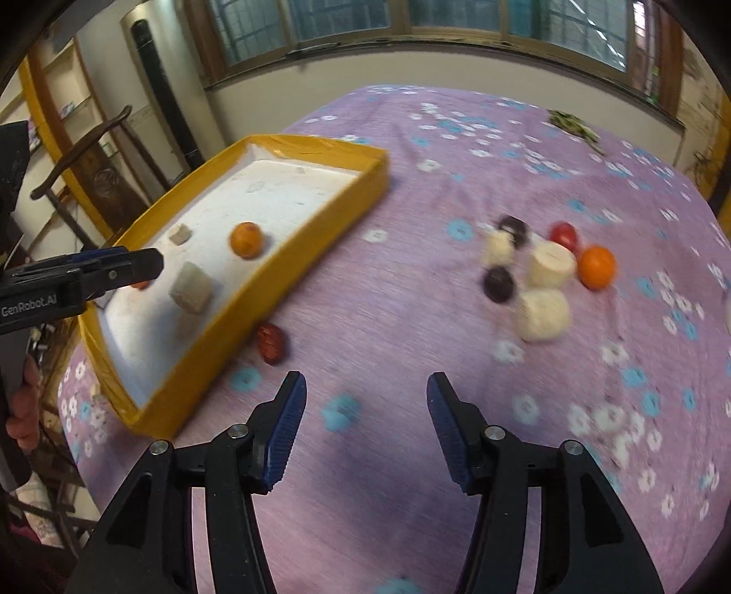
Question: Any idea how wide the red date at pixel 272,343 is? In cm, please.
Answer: 2.0 cm.

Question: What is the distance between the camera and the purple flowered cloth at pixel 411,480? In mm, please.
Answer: 124 mm.

